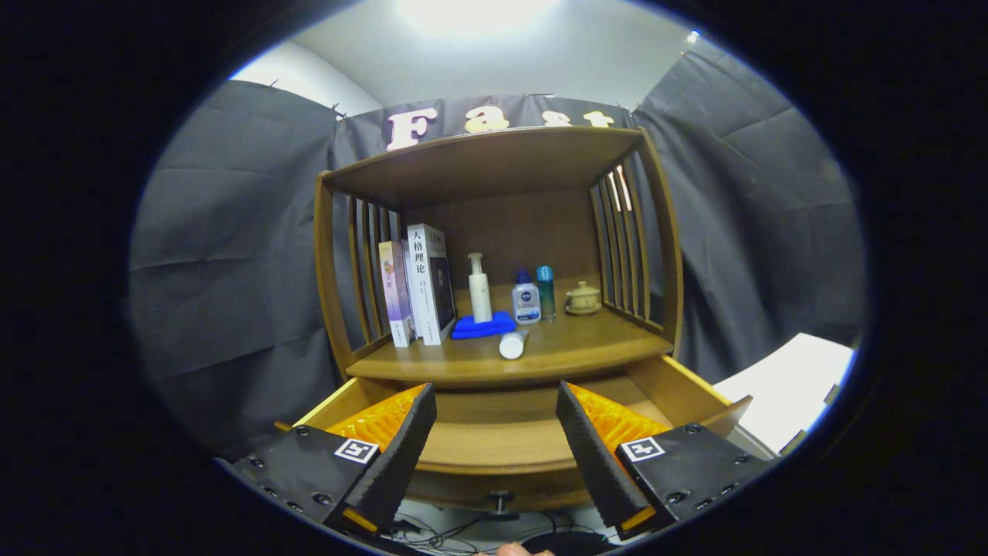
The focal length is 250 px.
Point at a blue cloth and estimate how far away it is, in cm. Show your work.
Position in the image: (482, 327)
Edge pixels: (453, 329), (514, 321)
Size in pixels = sqrt((514 - 453)**2 + (329 - 321)**2) = 62 px
Physical size ~ 13.0 cm
Depth = focal length * physical size / size in pixels = 250 * 13.0 / 62 = 52.4 cm
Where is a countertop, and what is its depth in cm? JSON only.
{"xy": [587, 344], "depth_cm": 39.6}
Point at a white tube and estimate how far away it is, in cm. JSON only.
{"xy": [512, 345], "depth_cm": 37.6}
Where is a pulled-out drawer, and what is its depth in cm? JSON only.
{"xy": [494, 444], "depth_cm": 29.7}
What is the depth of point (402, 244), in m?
0.49
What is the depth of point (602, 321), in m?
0.51
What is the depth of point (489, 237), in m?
0.66
